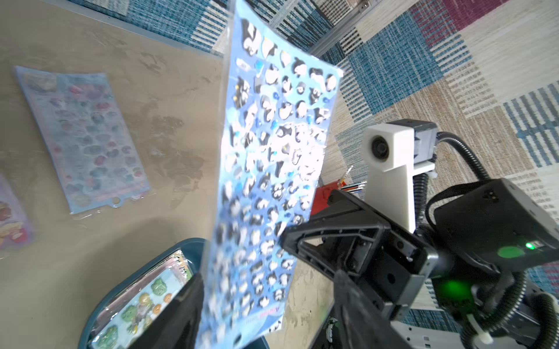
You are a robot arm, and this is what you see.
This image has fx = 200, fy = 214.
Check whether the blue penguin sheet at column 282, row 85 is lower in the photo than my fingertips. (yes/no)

No.

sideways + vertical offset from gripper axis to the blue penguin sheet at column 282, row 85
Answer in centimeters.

Move 1 cm to the right and 8 cm up.

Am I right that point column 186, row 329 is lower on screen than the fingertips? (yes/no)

Yes.

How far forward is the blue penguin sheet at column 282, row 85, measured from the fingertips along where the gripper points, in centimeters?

That'd be 7 cm.

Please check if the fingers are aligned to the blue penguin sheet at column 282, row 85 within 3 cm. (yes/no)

no

